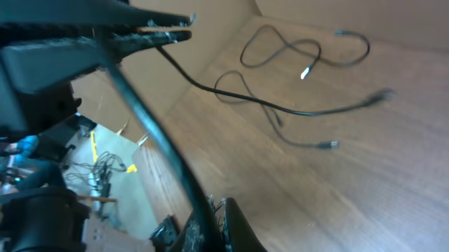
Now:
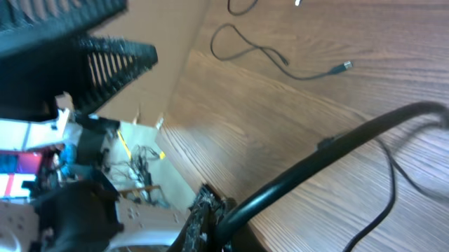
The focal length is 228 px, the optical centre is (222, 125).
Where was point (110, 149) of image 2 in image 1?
[77, 147]
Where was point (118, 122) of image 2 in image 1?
[95, 123]
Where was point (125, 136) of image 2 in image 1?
[97, 139]
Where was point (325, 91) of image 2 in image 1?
[310, 161]
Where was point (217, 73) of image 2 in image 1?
[214, 112]
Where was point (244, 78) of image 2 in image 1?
[238, 125]
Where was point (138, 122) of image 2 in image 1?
[121, 134]
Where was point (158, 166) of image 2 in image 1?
[121, 179]
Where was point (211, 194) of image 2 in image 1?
[174, 230]
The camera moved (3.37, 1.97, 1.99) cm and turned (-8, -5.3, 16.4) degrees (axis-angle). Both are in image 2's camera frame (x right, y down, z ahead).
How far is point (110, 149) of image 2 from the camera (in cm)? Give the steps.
Match in image 1: (77, 147)
Lens distortion: small
With the camera's turn undone = (77, 147) rotated by (8, 5.3, -16.4) degrees = (113, 150)
Disparity in x = 113 - 110 = 3 px, too small to triangulate
Depth ≈ 378.3 cm
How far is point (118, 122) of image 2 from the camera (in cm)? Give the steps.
Match in image 1: (95, 123)
Lens distortion: small
With the camera's turn undone = (95, 123) rotated by (8, 5.3, -16.4) degrees = (121, 124)
Disparity in x = 121 - 118 = 3 px, too small to triangulate
Depth ≈ 375.4 cm
